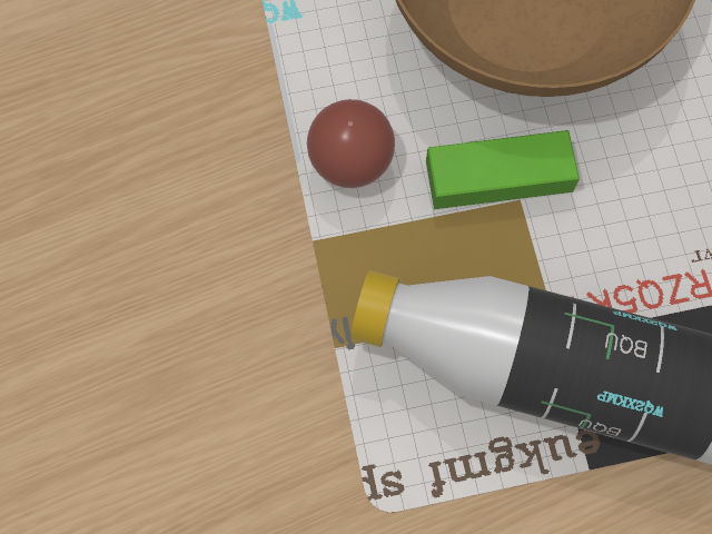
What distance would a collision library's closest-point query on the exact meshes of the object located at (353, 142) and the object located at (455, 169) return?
1.5 centimeters.
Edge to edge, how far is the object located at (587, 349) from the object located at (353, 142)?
4.4 centimeters.
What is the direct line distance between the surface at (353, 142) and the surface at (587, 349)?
13.2 centimeters.
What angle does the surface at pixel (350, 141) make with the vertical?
67 degrees.
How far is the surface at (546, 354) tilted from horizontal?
16 degrees.
